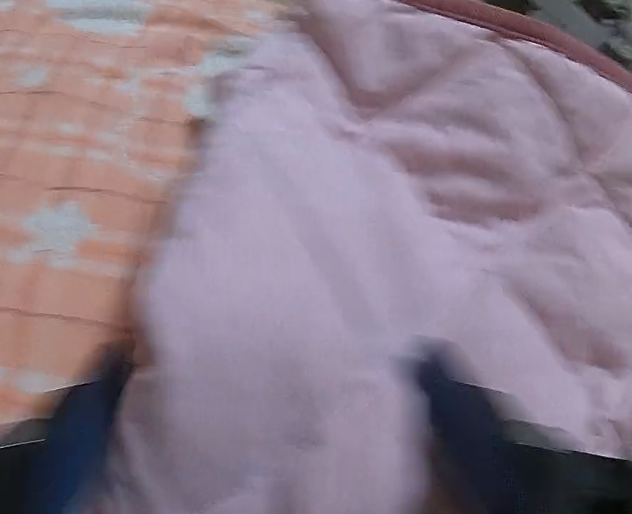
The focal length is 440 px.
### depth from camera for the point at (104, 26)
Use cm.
around 30.1 cm

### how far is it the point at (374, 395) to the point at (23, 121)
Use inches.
around 9.9 in

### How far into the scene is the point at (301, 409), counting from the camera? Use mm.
around 97 mm

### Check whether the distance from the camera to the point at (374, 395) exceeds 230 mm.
no

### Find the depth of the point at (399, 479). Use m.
around 0.091 m

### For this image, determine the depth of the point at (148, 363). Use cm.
around 9.3 cm

